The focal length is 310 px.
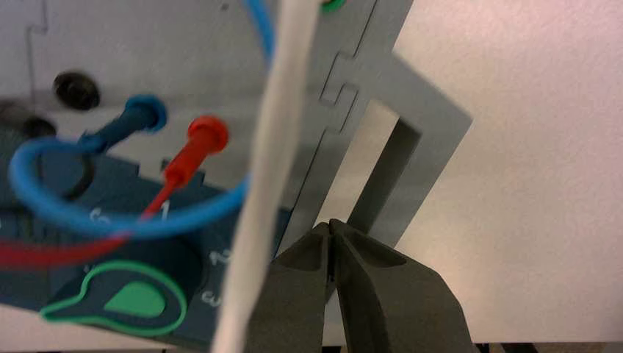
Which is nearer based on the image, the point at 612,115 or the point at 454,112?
the point at 454,112

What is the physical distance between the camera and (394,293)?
0.247ft

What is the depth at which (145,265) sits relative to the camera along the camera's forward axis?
0.119m

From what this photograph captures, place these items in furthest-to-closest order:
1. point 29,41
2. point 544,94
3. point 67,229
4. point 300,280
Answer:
point 544,94 → point 67,229 → point 29,41 → point 300,280

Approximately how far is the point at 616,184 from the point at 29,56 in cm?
34.2

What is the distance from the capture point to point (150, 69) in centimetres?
11.3

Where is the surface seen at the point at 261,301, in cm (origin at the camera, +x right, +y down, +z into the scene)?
(-1.1, 2.9, 7.2)

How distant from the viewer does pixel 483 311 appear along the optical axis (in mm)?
286

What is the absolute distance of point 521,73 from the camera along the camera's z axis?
0.625 feet

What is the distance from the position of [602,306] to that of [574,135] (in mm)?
184

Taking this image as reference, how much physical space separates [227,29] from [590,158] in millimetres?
250

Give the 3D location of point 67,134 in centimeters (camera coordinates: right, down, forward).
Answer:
(-9.6, -1.6, 12.4)

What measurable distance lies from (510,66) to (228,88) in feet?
0.566

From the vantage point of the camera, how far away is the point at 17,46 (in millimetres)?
110

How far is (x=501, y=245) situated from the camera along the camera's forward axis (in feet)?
0.819

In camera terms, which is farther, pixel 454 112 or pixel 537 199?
pixel 537 199

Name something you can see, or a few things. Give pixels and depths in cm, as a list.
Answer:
- black socket (76,90): 11.6 cm

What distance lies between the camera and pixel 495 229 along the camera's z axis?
242mm
